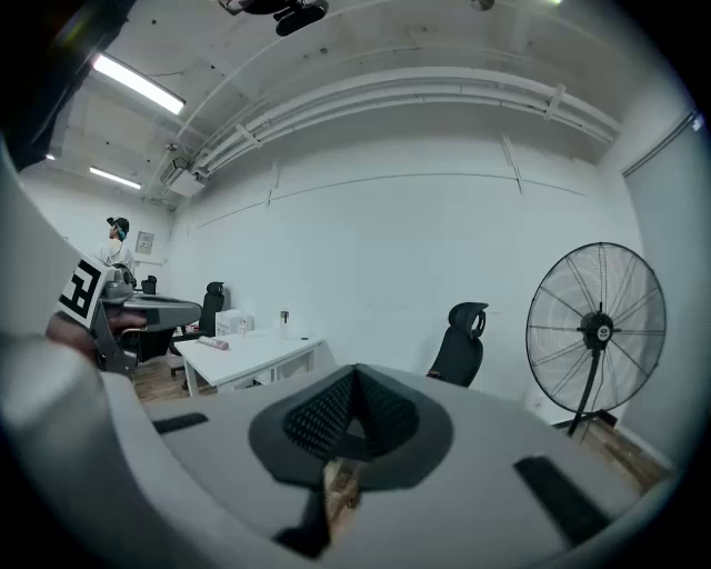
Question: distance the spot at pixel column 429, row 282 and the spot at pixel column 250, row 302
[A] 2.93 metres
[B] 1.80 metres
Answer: B

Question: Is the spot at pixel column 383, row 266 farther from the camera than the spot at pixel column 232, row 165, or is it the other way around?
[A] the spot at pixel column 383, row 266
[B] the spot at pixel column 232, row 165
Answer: B

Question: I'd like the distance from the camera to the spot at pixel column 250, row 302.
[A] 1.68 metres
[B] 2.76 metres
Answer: A

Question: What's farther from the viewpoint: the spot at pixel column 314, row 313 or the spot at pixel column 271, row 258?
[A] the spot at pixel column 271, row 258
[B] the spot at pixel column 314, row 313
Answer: A

